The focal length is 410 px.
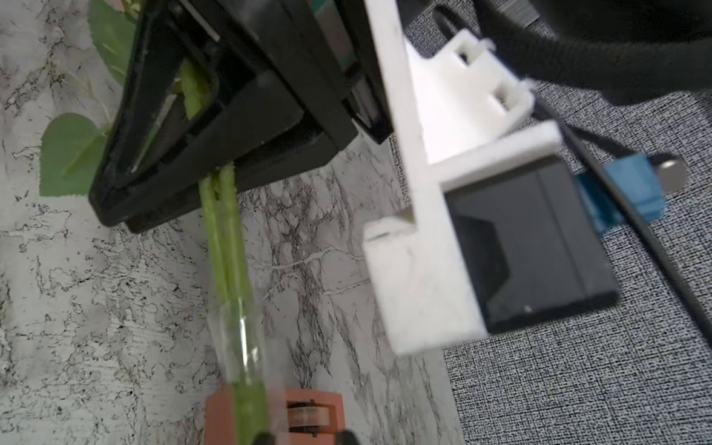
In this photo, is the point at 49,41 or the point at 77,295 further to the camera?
the point at 49,41

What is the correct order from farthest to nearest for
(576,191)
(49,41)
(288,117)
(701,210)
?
(701,210)
(49,41)
(288,117)
(576,191)

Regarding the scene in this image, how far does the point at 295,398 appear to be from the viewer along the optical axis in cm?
34.2

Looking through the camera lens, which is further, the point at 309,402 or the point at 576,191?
the point at 309,402

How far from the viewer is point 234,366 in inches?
4.42

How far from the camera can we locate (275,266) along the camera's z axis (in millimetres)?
470

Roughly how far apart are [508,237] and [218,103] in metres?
0.083

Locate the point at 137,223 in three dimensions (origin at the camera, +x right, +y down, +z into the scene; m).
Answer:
(-0.080, 0.000, 0.139)

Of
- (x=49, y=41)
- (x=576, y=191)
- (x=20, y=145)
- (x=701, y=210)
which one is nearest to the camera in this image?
(x=576, y=191)

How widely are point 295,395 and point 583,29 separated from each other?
309 mm

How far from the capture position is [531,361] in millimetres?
631

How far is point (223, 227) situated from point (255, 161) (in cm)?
2.5

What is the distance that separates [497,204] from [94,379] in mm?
308

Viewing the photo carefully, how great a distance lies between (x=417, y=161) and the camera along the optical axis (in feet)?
0.314

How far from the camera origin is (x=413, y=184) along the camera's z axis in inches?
3.74

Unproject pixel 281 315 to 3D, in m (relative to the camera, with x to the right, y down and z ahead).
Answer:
(-0.086, 0.098, 0.448)

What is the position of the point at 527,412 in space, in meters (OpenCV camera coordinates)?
(0.241, 0.255, 0.612)

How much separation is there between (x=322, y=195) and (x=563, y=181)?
526 millimetres

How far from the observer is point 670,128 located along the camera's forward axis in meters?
0.638

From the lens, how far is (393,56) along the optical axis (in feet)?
0.329

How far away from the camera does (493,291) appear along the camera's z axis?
0.090m

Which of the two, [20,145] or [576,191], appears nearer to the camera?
[576,191]

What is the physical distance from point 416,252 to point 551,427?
0.611m
